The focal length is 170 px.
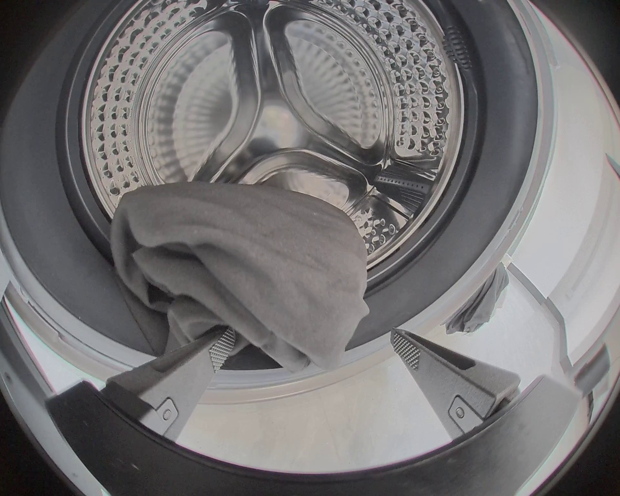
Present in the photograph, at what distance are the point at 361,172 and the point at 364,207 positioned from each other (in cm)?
7.5

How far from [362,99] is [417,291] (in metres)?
0.326

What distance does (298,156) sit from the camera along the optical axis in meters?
0.274

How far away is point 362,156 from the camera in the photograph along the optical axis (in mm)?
303

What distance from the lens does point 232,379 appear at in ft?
0.347

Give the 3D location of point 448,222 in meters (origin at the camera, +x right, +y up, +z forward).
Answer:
(0.130, 0.023, 0.127)

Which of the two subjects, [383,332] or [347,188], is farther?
[347,188]

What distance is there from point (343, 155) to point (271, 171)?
14.0cm

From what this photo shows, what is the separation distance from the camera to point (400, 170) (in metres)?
0.274

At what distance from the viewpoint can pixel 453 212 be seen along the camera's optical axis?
0.405 ft

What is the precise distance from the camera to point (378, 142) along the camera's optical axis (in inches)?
11.33

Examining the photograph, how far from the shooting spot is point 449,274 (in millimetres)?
122

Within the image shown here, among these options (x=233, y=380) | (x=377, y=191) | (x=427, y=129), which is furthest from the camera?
(x=377, y=191)

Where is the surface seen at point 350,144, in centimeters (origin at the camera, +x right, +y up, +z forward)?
(8.0, 19.8, 28.7)

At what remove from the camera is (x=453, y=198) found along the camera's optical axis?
122 millimetres

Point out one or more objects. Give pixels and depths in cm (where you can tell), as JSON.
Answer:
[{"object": "dark grey cloth", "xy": [244, 259]}, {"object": "steel drum", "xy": [291, 96], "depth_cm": 21.7}]

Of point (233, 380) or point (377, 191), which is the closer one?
point (233, 380)

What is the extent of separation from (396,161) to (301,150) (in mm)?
190
